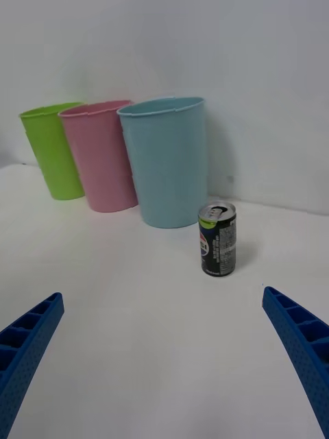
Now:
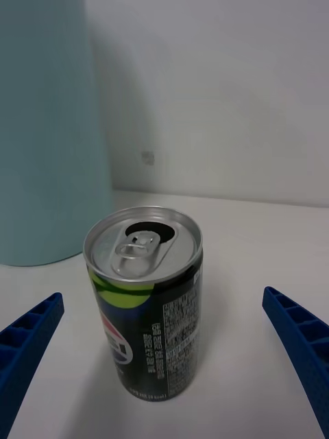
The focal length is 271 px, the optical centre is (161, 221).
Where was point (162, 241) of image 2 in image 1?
[222, 211]
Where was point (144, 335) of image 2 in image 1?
[213, 240]
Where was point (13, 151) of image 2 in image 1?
[169, 175]
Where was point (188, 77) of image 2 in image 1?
[255, 138]
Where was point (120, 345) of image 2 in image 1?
[205, 245]
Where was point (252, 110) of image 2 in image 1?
[291, 156]
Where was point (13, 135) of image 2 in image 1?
[170, 169]
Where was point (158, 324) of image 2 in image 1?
[218, 236]
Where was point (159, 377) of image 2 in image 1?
[217, 261]
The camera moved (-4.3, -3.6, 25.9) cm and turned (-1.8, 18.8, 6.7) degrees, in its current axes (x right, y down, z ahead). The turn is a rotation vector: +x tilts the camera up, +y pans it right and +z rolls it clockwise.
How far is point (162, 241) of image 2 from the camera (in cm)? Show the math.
Match in image 1: (222, 211)
Lens distortion: small
Without the rotation = (222, 211) rotated by (1.8, -18.8, -6.7) degrees = (130, 201)
Shift in y = 201 - 241 = -40 px
Pixels from centre = 201 - 221 = -20 px
Depth = (focal length * move down - pixels from centre * move ahead) / shift = (271 * (-3.6) - (-20) * 25.9) / (-40) = (-975.6 - (-518)) / (-40) = -457.6 / (-40) = 11.4 cm
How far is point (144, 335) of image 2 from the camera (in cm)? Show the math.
Match in image 1: (213, 240)
Lens distortion: small
Without the rotation = (213, 240) rotated by (1.8, -18.8, -6.7) degrees = (125, 230)
Shift in y = 230 - 335 = -105 px
Pixels from centre = 230 - 221 = 9 px
Depth = (focal length * move down - pixels from centre * move ahead) / shift = (271 * (-3.6) - 9 * 25.9) / (-105) = (-975.6 - 233.1) / (-105) = -1208.7 / (-105) = 11.5 cm
